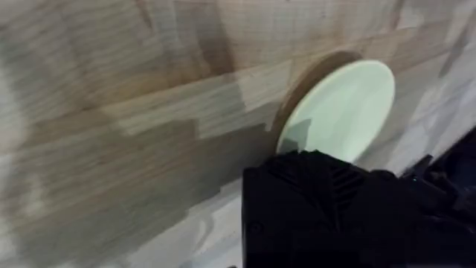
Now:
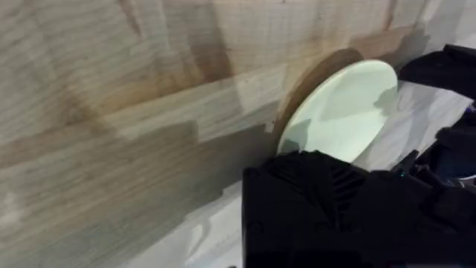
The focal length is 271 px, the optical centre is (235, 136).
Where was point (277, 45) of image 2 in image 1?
[282, 41]
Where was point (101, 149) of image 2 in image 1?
[114, 135]
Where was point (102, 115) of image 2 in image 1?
[115, 103]
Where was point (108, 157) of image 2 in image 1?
[121, 143]
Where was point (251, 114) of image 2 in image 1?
[256, 108]
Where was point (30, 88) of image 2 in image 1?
[53, 74]
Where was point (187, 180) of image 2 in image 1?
[194, 171]
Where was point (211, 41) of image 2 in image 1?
[218, 36]
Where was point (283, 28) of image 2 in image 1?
[288, 26]
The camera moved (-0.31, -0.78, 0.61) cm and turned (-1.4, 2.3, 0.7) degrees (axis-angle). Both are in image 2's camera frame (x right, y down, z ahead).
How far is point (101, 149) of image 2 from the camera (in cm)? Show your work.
Same point in image 1: (114, 135)
Lens distortion: small
With the camera's turn undone = (114, 135) rotated by (1.4, -2.3, -0.7) degrees = (101, 130)
Disparity in y = 130 − 149 = -19 px
Pixels from centre = 130 − 136 = -6 px
Depth = (focal length × move down − pixels from centre × move ahead) ÷ disparity = (271 × (-0.78) − (-6) × 0.61) ÷ (-19) = (-211.38 − (-3.66)) ÷ (-19) = -207.72 ÷ (-19) = 10.9 cm
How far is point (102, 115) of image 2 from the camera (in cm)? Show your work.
Same point in image 1: (115, 103)
Lens distortion: small
With the camera's turn undone = (115, 103) rotated by (1.4, -2.3, -0.7) degrees = (101, 97)
Disparity in y = 97 − 115 = -18 px
Pixels from centre = 97 − 136 = -39 px
Depth = (focal length × move down − pixels from centre × move ahead) ÷ disparity = (271 × (-0.78) − (-39) × 0.61) ÷ (-18) = (-211.38 − (-23.79)) ÷ (-18) = -187.59 ÷ (-18) = 10.4 cm
